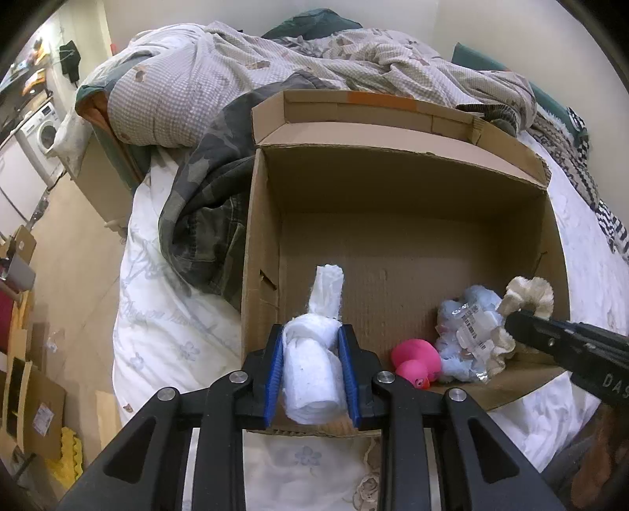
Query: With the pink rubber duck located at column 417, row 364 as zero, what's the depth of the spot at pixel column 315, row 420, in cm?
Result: -8.9
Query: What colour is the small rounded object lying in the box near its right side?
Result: Bright pink
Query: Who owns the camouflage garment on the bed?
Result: I can't tell who owns it from the photo.
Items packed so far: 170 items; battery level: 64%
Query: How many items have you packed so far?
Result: 170 items
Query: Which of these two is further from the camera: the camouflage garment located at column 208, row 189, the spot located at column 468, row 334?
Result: camouflage garment
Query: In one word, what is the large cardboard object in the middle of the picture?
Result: Box
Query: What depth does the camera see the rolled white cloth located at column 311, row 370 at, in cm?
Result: 9.0
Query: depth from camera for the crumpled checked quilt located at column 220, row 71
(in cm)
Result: 31.8
